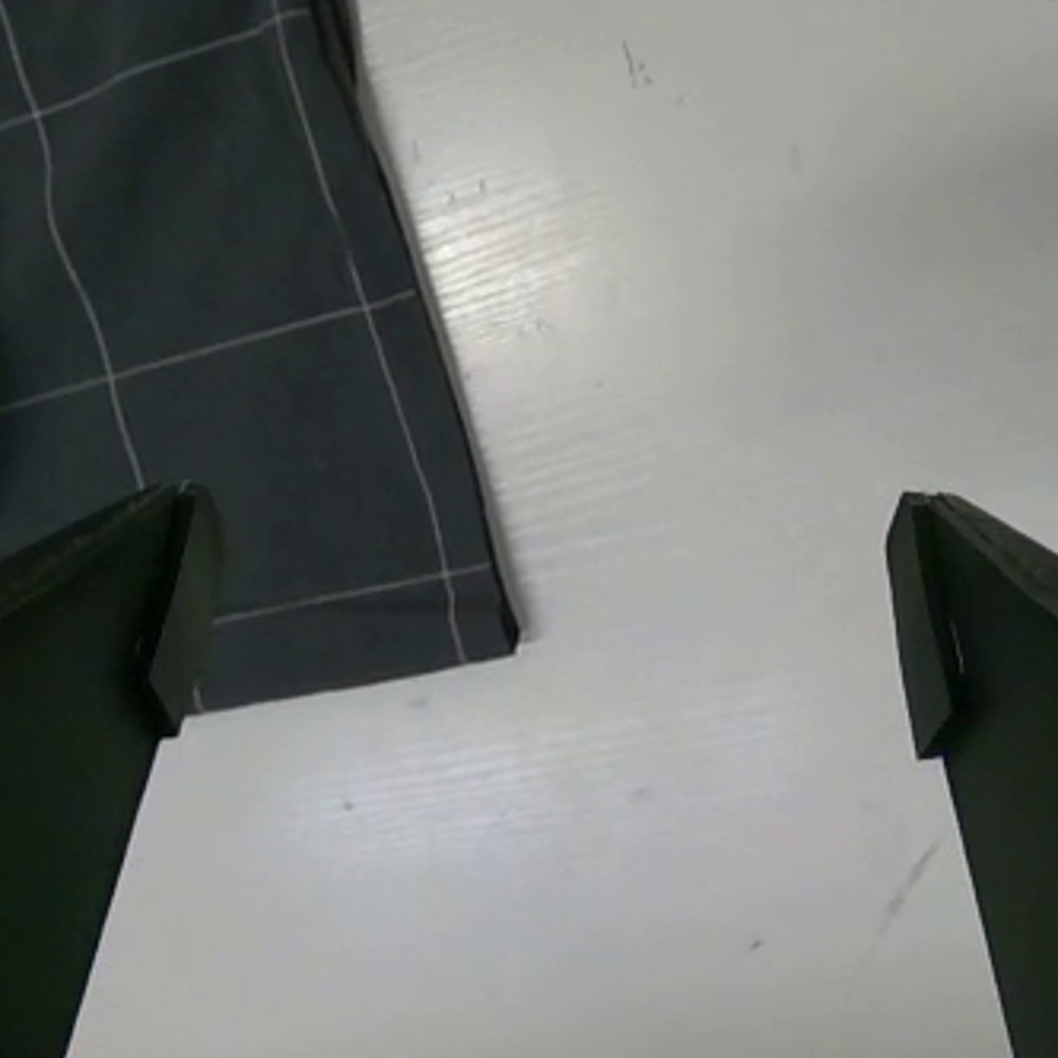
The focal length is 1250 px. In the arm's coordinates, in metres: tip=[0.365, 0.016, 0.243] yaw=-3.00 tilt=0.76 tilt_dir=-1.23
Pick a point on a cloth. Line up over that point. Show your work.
Cloth: pixel (77, 42)
Spot straight below the gripper: (723, 324)
Gap right in the picture ≈ -0.199 m
Gap up in the picture ≈ 0.084 m
Picture right, in the arm's axes = (cos(yaw), sin(yaw)) = (cos(-3.00), sin(-3.00)) = (-0.990, -0.141)
Picture up, in the arm's axes = (-sin(yaw), cos(yaw)) = (0.141, -0.990)
Move = gap right × picture right + gap up × picture up = -0.199 × (-0.990, -0.141) + 0.084 × (0.141, -0.990) = (0.209, -0.055) m
New position = tip + move = (0.365, 0.016) + (0.209, -0.055) = (0.574, -0.039) m
Length of the move = √(0.209² + (-0.055)²) = 0.216 m
Lined up to begin with (within 0.02 m)? 0.216 ≥ 0.02, so no
